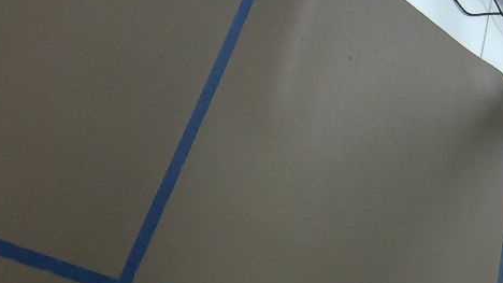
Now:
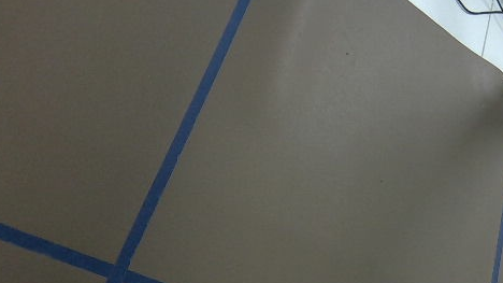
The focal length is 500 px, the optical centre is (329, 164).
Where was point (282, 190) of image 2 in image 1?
[287, 199]
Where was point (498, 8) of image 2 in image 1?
[496, 9]
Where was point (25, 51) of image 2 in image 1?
[22, 60]
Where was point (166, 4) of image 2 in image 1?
[166, 10]
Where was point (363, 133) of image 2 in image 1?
[367, 139]
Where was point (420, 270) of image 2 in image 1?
[426, 277]
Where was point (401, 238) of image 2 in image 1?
[407, 244]
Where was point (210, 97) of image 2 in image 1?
[212, 105]
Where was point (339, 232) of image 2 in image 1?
[345, 241]
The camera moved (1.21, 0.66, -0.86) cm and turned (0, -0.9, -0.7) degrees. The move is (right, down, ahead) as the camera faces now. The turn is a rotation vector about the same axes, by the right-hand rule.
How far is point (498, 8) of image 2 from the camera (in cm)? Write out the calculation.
In image 1: (496, 9)
Lens distortion: small
Without the rotation = (496, 9) rotated by (0, 0.9, 0.7) degrees = (507, 10)
Disparity in x = 507 - 498 = 9 px, too small to triangulate
Depth ~ 87.7 cm
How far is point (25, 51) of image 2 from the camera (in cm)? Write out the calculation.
In image 1: (22, 60)
Lens distortion: small
Without the rotation = (22, 60) rotated by (0, 0.9, 0.7) degrees = (34, 57)
Disparity in x = 34 - 25 = 9 px, too small to triangulate
Depth ~ 35.9 cm
